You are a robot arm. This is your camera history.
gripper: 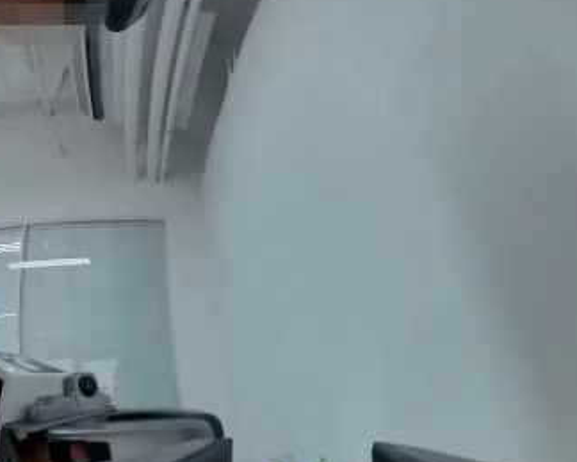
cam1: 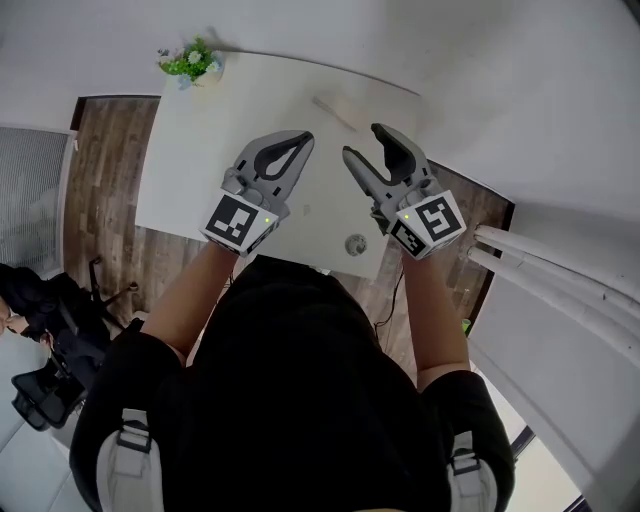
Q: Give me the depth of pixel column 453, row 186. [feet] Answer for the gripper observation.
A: 1.1 feet
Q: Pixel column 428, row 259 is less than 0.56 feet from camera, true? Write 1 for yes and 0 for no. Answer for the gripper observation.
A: 0
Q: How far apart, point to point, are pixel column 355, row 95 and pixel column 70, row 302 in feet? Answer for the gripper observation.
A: 6.5 feet
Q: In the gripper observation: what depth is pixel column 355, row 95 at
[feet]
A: 1.8 feet
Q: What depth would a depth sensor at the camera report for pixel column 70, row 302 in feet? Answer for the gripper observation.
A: 5.0 feet
